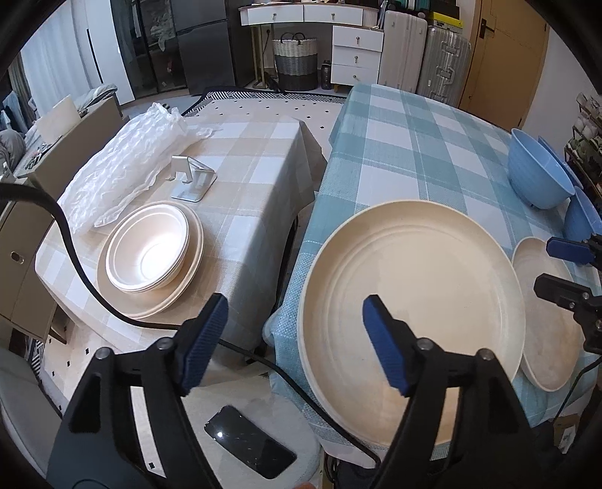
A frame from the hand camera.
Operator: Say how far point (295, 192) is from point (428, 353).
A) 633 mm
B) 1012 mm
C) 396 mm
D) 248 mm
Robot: A)
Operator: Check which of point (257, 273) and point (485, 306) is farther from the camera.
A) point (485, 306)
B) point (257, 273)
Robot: B)
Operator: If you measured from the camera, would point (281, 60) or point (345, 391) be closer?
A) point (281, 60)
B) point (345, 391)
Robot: B)
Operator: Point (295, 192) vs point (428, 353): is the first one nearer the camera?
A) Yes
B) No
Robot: B)
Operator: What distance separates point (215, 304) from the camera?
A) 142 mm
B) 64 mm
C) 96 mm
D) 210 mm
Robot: C)
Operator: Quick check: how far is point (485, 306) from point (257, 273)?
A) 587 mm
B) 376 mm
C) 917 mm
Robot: B)
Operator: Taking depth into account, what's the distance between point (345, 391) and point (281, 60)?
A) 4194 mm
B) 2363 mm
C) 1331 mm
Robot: B)
